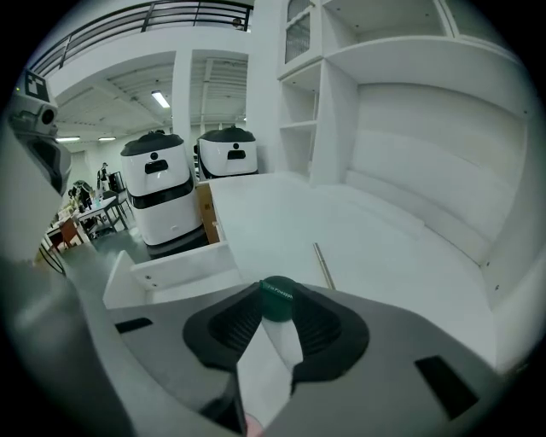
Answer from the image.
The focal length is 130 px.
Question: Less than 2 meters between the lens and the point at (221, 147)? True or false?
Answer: true

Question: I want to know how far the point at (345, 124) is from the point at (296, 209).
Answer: approximately 0.457 meters

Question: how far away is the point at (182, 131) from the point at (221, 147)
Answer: approximately 0.938 meters

